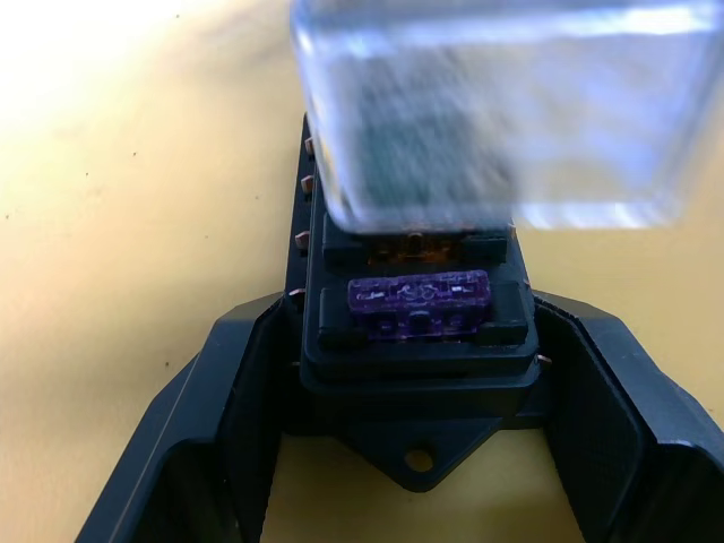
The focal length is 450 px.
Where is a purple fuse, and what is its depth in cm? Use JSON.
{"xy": [446, 304], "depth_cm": 6.6}
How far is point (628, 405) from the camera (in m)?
0.059
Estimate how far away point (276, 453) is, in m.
0.079
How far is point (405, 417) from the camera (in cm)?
7.8
